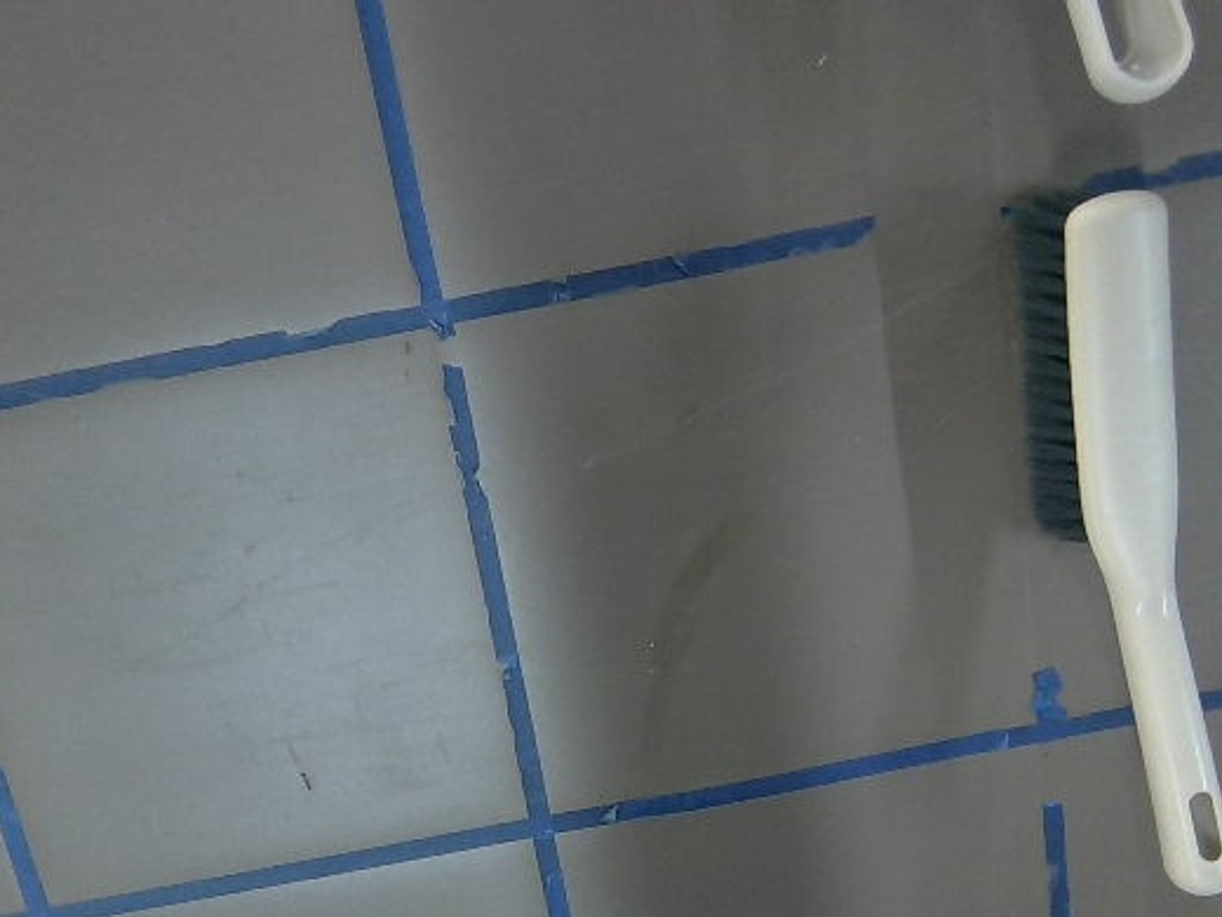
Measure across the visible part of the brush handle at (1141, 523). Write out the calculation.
Real size ≈ 27.9 cm
Edge pixels: (1107, 196), (1179, 886)
Size in pixels = √((1179 − 1107)² + (886 − 196)²) = 694 px
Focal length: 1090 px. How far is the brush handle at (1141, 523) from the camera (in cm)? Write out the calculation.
Distance from the camera = focal length × real size ÷ size in pixels = 1090 × 27.9 ÷ 694 = 43.8 cm
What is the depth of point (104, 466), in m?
0.467
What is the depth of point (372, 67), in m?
0.430
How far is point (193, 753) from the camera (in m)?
0.501
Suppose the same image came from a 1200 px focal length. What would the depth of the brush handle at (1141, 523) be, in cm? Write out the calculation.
Distance from the camera = focal length × real size ÷ size in pixels = 1200 × 27.9 ÷ 694 = 48.2 cm
